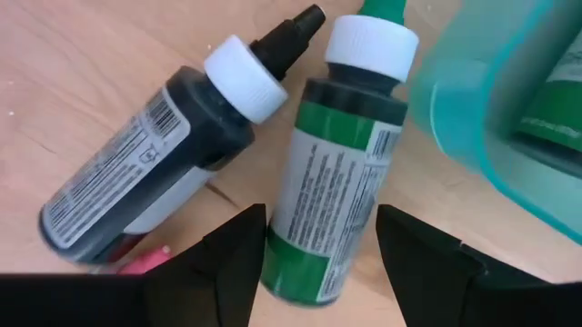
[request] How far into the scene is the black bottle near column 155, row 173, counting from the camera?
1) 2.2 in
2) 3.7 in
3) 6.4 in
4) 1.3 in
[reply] 2
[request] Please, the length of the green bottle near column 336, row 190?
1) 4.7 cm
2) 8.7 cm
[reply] 2
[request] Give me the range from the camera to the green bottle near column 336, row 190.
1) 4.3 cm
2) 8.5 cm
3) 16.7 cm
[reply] 2
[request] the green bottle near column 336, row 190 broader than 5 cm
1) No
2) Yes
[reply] 1
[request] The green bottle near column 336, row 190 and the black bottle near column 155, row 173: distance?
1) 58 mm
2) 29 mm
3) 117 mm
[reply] 1
